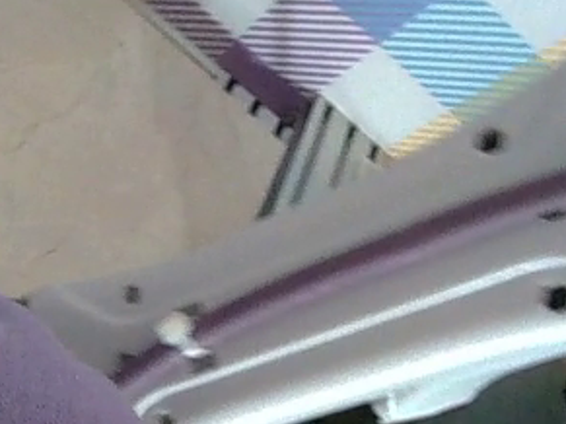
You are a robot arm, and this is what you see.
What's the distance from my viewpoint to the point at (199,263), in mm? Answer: 191 mm
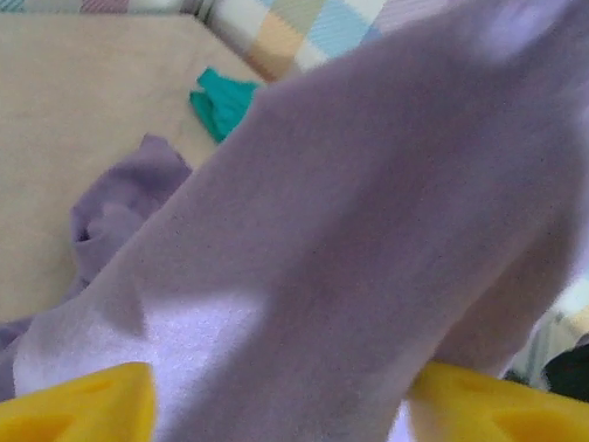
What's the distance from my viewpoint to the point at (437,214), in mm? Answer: 78 mm
